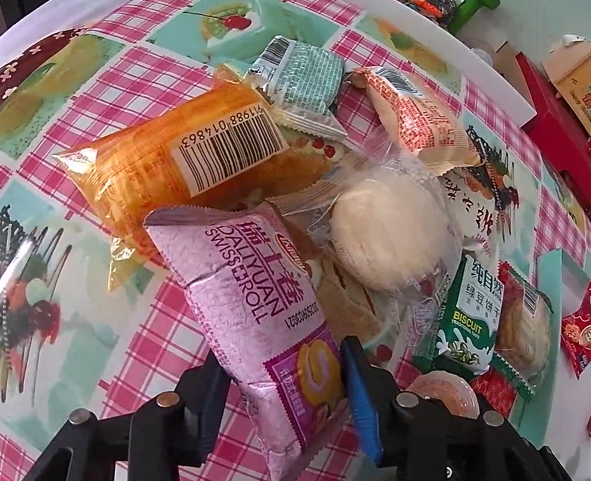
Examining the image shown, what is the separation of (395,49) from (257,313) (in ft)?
0.854

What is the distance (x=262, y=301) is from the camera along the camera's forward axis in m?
0.089

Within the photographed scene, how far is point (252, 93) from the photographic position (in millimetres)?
115

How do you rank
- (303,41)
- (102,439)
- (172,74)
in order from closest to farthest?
(102,439) → (172,74) → (303,41)

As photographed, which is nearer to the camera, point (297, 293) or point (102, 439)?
point (102, 439)

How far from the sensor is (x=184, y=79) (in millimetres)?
165

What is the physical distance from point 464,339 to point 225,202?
13.3cm

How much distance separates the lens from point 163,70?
16.3 centimetres

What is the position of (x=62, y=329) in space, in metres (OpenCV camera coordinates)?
(-0.106, 0.038, 0.103)

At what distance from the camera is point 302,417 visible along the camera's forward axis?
0.083 metres

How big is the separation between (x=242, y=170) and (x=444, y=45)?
0.307 m

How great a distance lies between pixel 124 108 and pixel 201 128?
0.290 ft

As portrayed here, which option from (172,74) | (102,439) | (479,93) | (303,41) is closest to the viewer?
(102,439)

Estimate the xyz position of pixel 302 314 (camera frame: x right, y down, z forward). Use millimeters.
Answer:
(2, 24, 96)

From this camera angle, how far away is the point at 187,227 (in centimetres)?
8.8

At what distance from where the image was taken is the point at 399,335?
0.485 ft

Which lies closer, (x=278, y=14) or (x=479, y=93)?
(x=278, y=14)

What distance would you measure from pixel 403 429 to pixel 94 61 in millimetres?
264

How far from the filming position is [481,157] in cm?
22.0

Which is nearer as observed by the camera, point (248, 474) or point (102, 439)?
point (102, 439)

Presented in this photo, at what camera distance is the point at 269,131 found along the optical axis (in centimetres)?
11.6

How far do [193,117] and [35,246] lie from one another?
0.339 feet

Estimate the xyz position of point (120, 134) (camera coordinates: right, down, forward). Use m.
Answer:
(-0.066, -0.042, 0.096)
